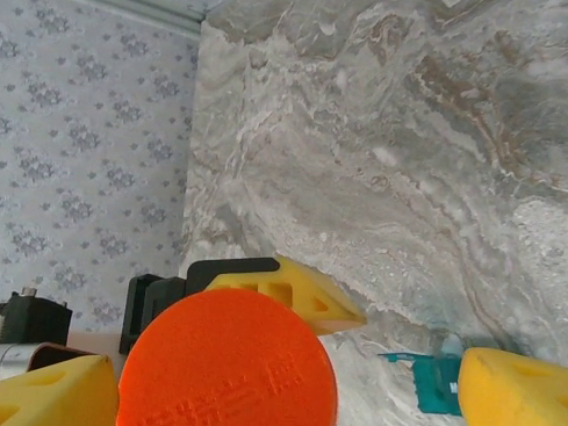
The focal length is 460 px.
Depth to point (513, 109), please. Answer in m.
Around 0.337 m
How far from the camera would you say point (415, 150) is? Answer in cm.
Around 40.6 cm
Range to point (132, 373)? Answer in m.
Around 0.104 m
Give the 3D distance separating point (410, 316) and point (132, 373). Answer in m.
Around 0.333 m
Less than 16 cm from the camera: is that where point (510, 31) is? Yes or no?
No
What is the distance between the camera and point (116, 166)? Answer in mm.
Around 770 mm
